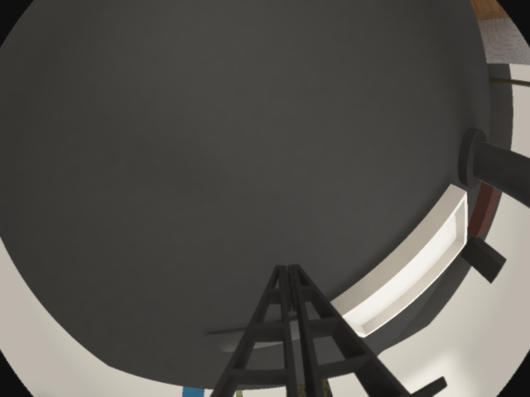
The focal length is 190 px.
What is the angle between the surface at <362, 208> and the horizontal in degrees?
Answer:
0°.
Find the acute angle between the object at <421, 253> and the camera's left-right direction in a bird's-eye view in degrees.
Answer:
44°.
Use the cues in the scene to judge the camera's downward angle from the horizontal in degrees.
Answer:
67°.
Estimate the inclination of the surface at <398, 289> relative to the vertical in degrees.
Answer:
90°.
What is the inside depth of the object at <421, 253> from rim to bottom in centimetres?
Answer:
2.2 cm.
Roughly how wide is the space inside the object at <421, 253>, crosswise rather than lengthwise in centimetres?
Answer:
12.4 cm.
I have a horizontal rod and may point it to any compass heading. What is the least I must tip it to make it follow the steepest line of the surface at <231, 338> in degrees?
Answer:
1°.
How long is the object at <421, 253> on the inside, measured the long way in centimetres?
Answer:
23.6 cm.
